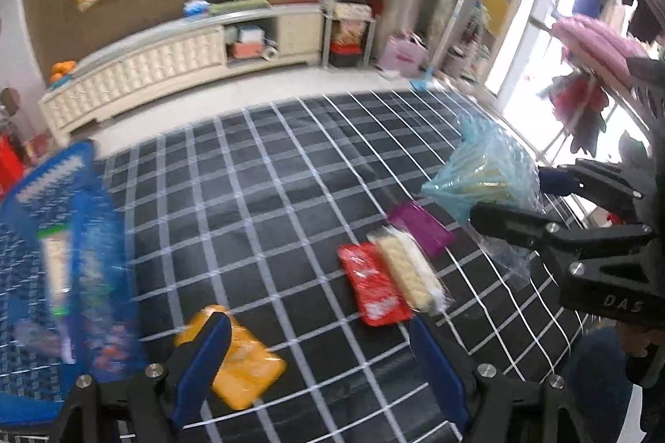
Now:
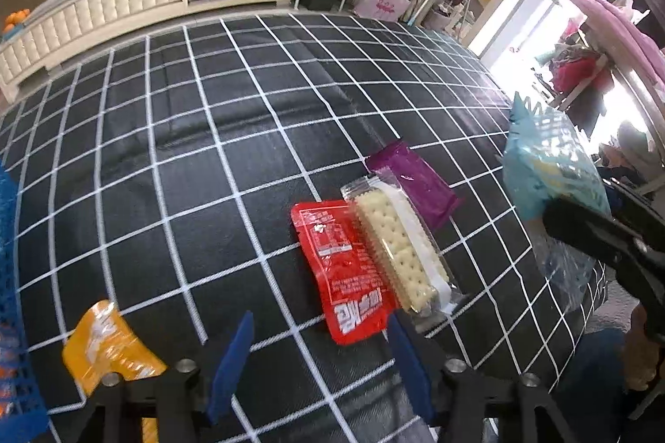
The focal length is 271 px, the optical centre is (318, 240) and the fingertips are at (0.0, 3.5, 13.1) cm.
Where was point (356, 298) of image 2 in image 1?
[381, 300]
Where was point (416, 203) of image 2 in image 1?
[419, 241]
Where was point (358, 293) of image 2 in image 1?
[382, 297]
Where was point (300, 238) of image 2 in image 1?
[344, 266]
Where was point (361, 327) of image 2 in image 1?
[385, 318]
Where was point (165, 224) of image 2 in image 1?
[257, 258]
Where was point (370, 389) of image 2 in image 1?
[393, 359]
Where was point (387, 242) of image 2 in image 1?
[399, 267]
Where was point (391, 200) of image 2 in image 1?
[401, 241]
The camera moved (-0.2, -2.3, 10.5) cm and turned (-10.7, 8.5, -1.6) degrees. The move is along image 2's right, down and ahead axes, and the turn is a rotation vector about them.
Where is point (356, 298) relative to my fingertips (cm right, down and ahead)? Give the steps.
In image 1: (381, 300)
Lens distortion: small
Corrected for the turn = (381, 300) rotated by (10.7, -8.5, 1.6) degrees = (338, 249)
Shift in y = 249 − 298 = -49 px
Pixels from centre = 249 − 240 = 9 px
Depth = (focal length × move down − pixels from centre × move ahead) / shift = (271 × (-2.3) − 9 × 10.5) / (-49) = (-623.3 − 94.5) / (-49) = -717.8 / (-49) = 14.6 cm
Right of the camera = (x − centre x) × depth / focal length = (356 − 318) × 14.6 / 271 = 2.0 cm
Down from the camera = (y − centre y) × depth / focal length = (298 − 240) × 14.6 / 271 = 3.1 cm
Offset = (right, down, depth) − fingertips = (2.0, 3.1, 14.6) − (0.0, 3.5, 13.1) = (2.0, -0.4, 1.5) cm
Between the fingers? no
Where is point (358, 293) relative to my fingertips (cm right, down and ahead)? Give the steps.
In image 1: (382, 297)
Lens distortion: small
Corrected for the turn = (382, 297) rotated by (10.7, -8.5, 1.6) degrees = (339, 246)
Shift in y = 246 − 293 = -47 px
Pixels from centre = 246 − 240 = 6 px
Depth = (focal length × move down − pixels from centre × move ahead) / shift = (271 × (-2.3) − 6 × 10.5) / (-47) = (-623.3 − 63) / (-47) = -686.3 / (-47) = 14.6 cm
Right of the camera = (x − centre x) × depth / focal length = (358 − 318) × 14.6 / 271 = 2.2 cm
Down from the camera = (y − centre y) × depth / focal length = (293 − 240) × 14.6 / 271 = 2.9 cm
Offset = (right, down, depth) − fingertips = (2.2, 2.9, 14.6) − (0.0, 3.5, 13.1) = (2.2, -0.6, 1.5) cm
Between the fingers? no
